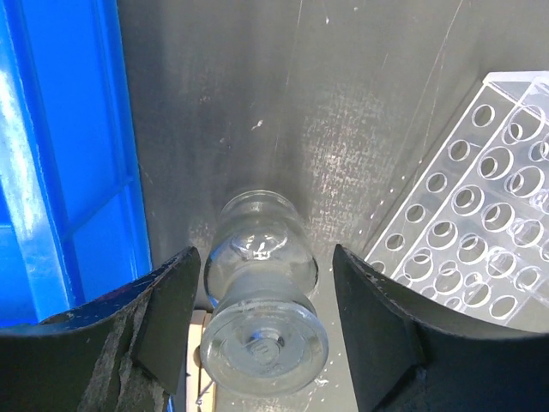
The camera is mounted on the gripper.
If the image centre were the origin and the x-axis pointed left, would the blue divided bin near (75, 242)'s x value be positive or negative? positive
After mirroring the image left-to-right, is the blue divided bin near (75, 242) on the left or right side? right
